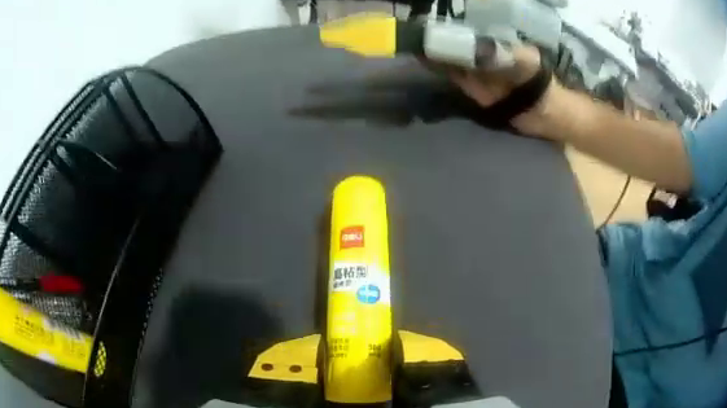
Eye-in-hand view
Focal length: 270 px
How wide do my fingers need to spread to hold the yellow glue stick at (358, 279)?
Answer:
About 1.1 inches
dist the dark table at (487, 238) to the yellow glue stick at (358, 279)?
Answer:
About 3.6 inches
